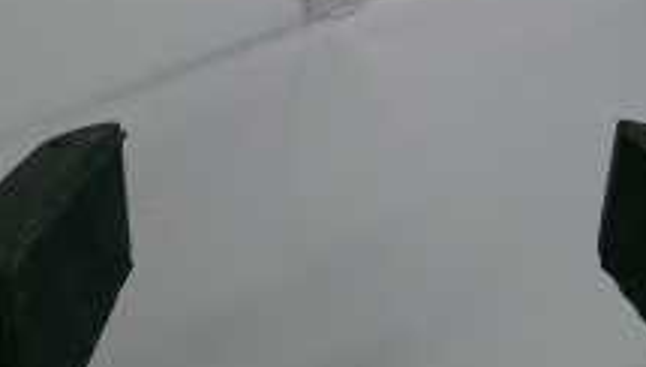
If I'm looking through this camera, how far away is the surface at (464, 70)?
238mm or so.
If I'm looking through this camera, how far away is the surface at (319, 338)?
179mm or so.
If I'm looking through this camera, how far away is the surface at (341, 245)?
195mm or so.
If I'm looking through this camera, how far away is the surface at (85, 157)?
85mm or so.
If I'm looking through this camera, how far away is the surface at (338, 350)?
177mm or so.
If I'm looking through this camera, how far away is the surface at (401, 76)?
235mm or so.
